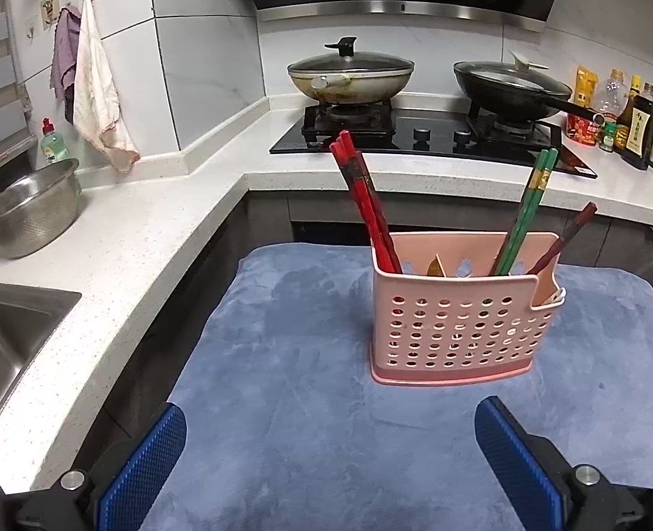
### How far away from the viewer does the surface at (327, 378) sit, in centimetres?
Estimated at 37.2 cm.

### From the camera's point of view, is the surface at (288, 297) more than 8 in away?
Yes.

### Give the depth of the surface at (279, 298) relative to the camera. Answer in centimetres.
Close to 47.6 cm.

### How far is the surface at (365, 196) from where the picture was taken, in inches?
Its depth is about 11.2 in.

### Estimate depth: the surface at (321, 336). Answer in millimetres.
Close to 420 mm.

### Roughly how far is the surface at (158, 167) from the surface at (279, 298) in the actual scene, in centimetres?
It comes to 46.9 cm.

